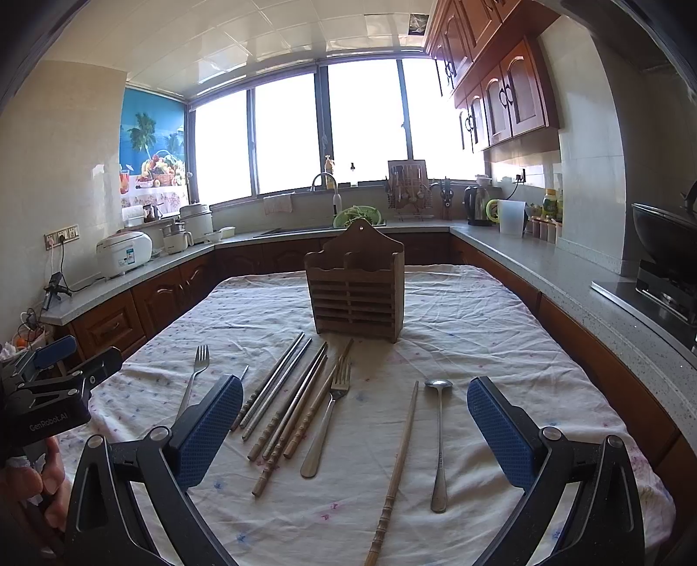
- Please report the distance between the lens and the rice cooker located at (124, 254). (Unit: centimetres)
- 101.0 centimetres
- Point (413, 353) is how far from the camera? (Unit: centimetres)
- 38.2 centimetres
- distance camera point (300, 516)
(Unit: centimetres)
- 16.1 centimetres
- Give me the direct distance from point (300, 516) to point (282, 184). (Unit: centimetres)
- 232.5 centimetres
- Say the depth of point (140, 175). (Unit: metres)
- 1.418 metres
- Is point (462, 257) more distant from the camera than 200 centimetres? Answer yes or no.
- no
